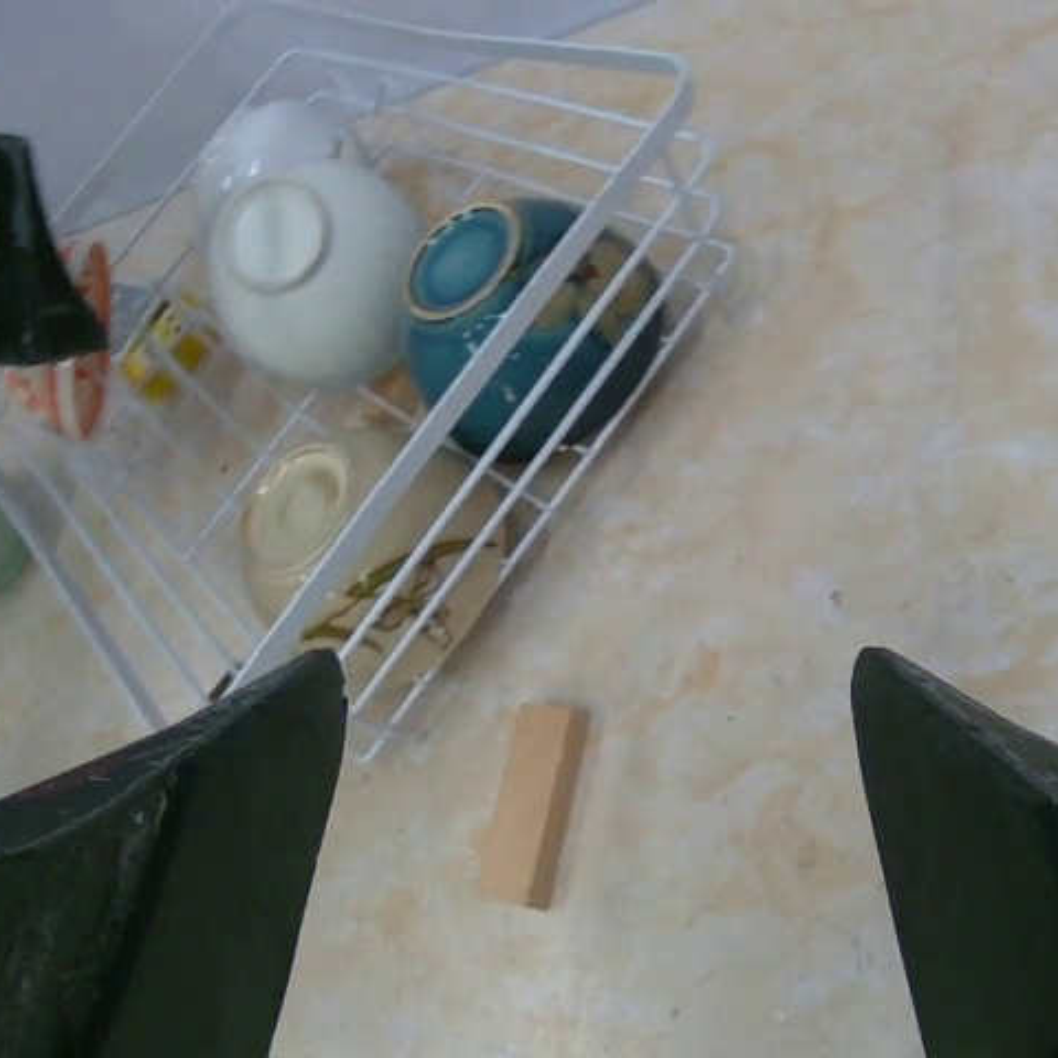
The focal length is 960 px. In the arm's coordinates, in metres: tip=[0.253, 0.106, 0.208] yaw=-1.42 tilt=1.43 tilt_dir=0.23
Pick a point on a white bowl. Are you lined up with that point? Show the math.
White bowl: pixel (314, 241)
Spot straight below the gripper: (905, 888)
Gap right in the image ≈ -0.201 m
Gap up in the image ≈ 0.283 m
Image right, in the arm's axes = (cos(yaw), sin(yaw)) = (cos(-1.42), sin(-1.42)) = (0.150, -0.989)
Image up, in the arm's axes = (-sin(yaw), cos(yaw)) = (0.989, 0.150)
Move = gap right * image right + gap up * image up = -0.201 * (0.150, -0.989) + 0.283 * (0.989, 0.150) = (0.250, 0.241) m
Target = tip + move = (0.253, 0.106) + (0.250, 0.241) = (0.503, 0.347) m
Length of the move = sqrt(0.250^2 + 0.241^2) = 0.347 m
Lined up (within 0.02 m)? 0.347 >= 0.02, so no
